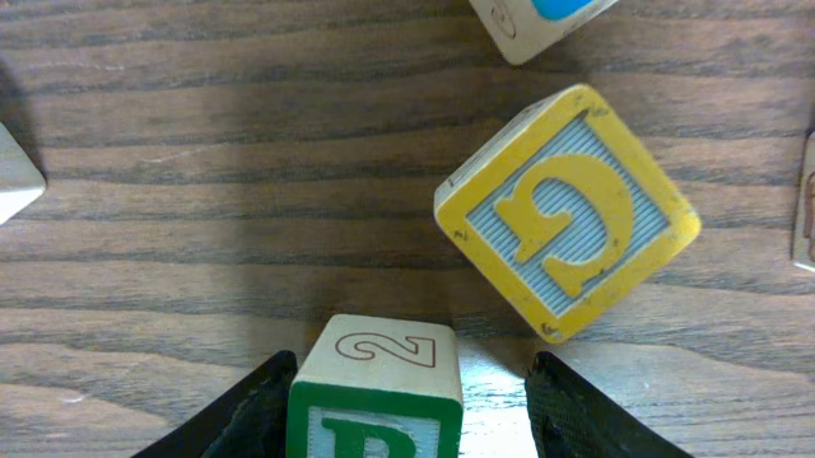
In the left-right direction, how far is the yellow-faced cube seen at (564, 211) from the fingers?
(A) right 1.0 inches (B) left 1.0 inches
(A)

